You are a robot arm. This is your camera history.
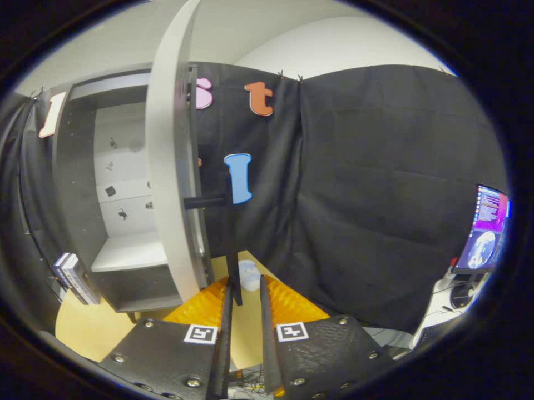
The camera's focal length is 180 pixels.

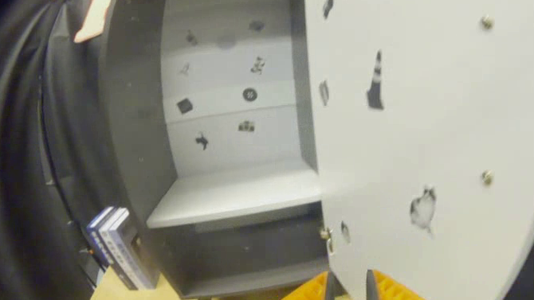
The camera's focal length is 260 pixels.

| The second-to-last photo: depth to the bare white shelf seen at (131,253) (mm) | 429 |
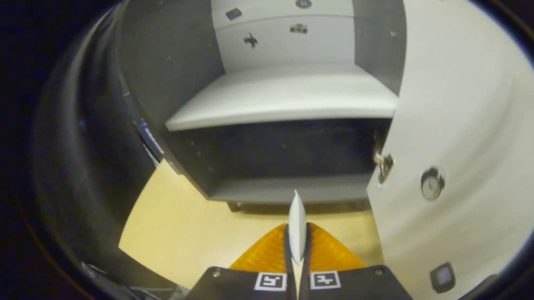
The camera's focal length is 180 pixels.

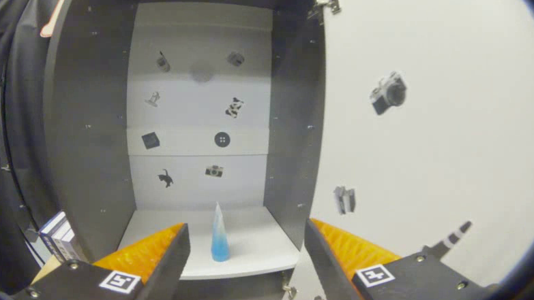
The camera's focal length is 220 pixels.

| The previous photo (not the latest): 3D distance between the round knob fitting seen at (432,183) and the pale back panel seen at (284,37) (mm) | 466 |
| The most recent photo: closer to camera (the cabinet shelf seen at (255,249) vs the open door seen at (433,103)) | open door |
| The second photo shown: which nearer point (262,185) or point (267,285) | point (267,285) |
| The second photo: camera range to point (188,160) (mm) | 716 |
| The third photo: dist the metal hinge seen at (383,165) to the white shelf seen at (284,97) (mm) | 185 |
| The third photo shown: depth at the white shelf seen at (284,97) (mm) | 253 |
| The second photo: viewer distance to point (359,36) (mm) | 247 |
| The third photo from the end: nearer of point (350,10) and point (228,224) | point (350,10) |
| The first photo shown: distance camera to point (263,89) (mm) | 945 |
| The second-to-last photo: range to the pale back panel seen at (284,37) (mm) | 370 |
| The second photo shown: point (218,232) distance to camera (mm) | 698 |
